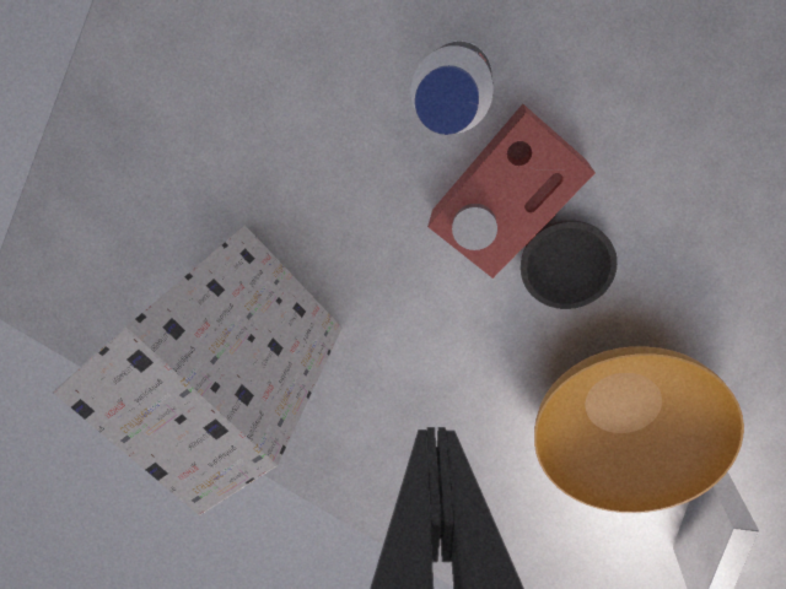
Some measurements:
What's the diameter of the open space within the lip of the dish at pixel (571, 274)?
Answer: Approximately 6.1 cm
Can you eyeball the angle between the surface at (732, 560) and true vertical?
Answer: Approximately 90 degrees
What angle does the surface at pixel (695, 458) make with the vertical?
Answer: Approximately 41 degrees
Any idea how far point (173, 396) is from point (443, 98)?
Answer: Approximately 21.7 cm
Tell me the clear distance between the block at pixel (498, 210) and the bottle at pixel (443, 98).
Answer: Approximately 2.3 cm
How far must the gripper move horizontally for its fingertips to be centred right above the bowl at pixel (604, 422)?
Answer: Approximately 23.6 cm
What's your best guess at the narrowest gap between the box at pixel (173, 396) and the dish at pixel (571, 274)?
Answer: Approximately 15.6 cm
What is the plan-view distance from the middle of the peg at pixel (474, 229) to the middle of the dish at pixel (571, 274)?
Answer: Approximately 8.0 cm
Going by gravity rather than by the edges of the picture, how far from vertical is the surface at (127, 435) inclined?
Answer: Approximately 90 degrees
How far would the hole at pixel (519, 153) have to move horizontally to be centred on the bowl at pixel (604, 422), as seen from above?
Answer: Approximately 24.0 cm
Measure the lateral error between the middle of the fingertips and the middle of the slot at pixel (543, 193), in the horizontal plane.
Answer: Approximately 5.1 cm
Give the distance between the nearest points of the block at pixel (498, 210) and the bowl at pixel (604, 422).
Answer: Approximately 9.6 cm
